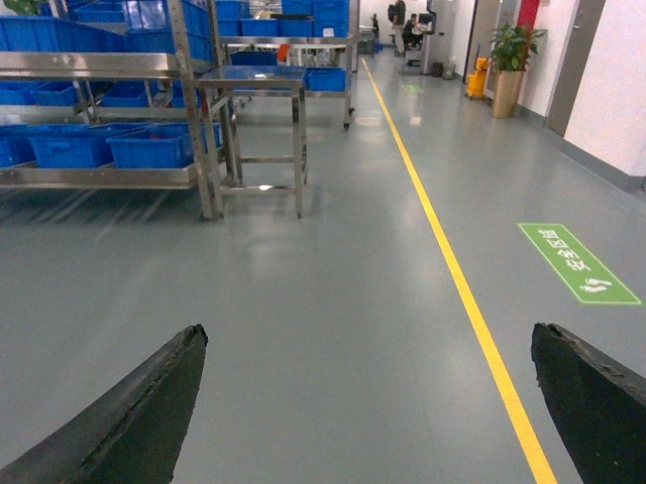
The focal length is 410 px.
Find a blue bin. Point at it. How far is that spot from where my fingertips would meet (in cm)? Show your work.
Where the fingertips would meet: pixel (366, 343), depth ≈ 10.1 cm
Blue bin: pixel (163, 145), depth ≈ 204.6 cm
Ahead = object depth - fingertip depth = 204.6 - 10.1 = 194.5 cm
Right of the fingertips ≈ -85.5 cm
Down from the fingertips ≈ -55.8 cm
Total distance = sqrt(ahead^2 + right^2 + down^2) = sqrt(194.5^2 + (-85.5)^2 + (-55.8)^2) = 219.7 cm
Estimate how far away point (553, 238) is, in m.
2.239
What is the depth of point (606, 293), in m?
1.791
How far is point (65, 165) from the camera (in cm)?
212.5
